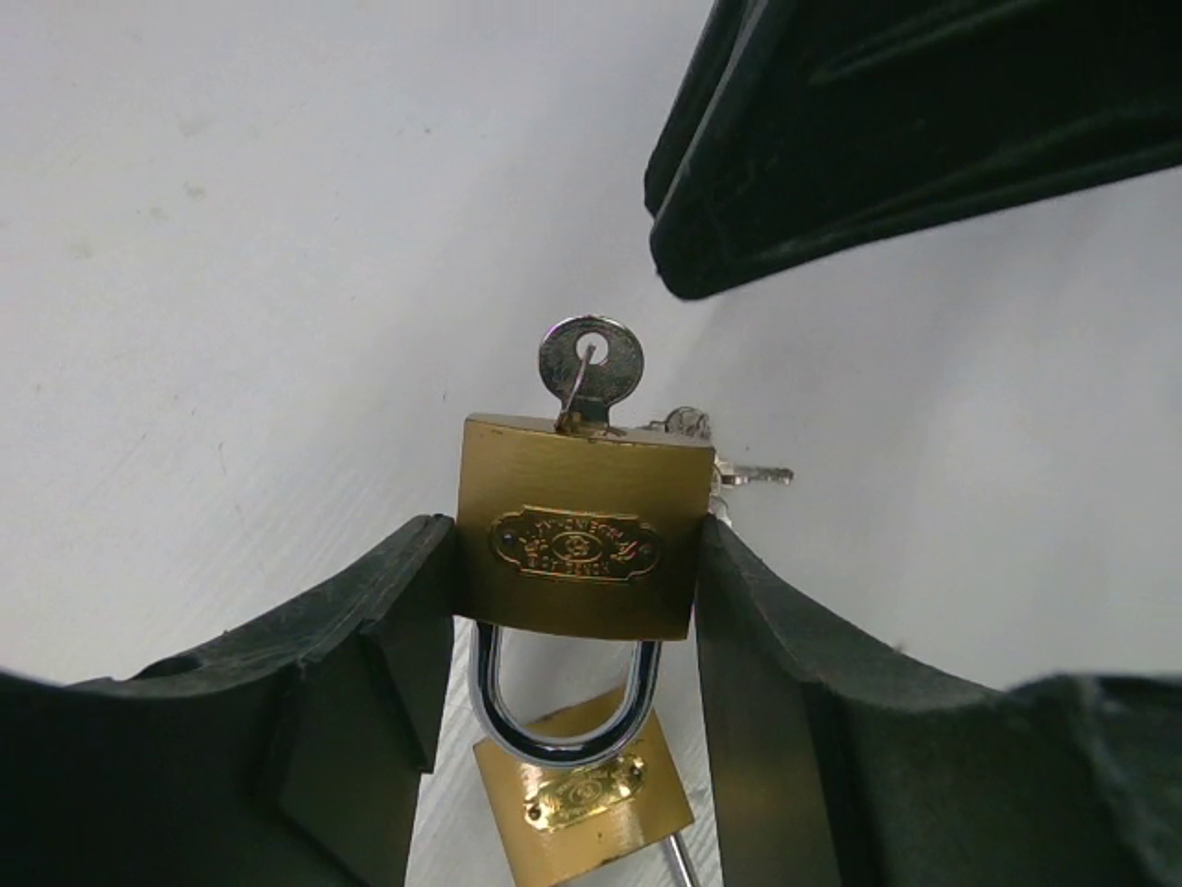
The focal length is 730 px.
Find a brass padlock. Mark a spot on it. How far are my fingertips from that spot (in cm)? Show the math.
Where the fingertips would meet: pixel (576, 529), depth ≈ 15.0 cm
Brass padlock: pixel (580, 512), depth ≈ 13.3 cm
Ahead = object depth − fingertip depth = 13.3 − 15.0 = -1.7 cm
Right of the fingertips ≈ 0.1 cm
Down from the fingertips ≈ -0.5 cm
Straight-line distance = √(ahead² + right² + down²) = √((-1.7)² + 0.1² + (-0.5)²) = 1.8 cm
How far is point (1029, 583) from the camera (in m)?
0.254
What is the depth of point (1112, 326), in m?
0.284
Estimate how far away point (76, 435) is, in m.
0.254
